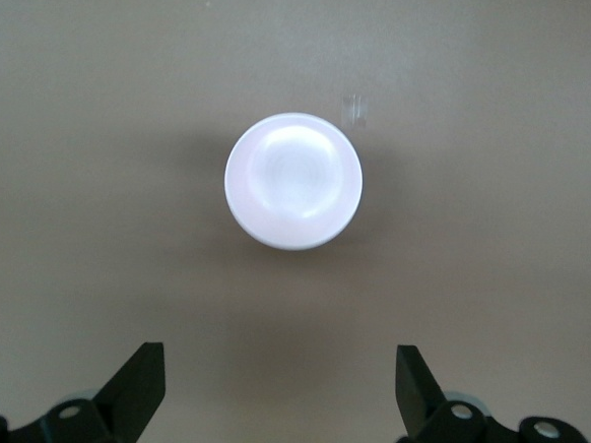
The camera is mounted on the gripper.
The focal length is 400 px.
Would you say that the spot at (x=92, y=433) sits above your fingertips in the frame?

No.

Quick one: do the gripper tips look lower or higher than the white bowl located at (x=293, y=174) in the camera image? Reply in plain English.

In the camera image, the gripper tips appear lower than the white bowl located at (x=293, y=174).

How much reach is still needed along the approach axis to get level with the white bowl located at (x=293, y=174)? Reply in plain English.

Moving straight along its axis, the tool tip reaches the level of the white bowl located at (x=293, y=174) after 22.5 cm.

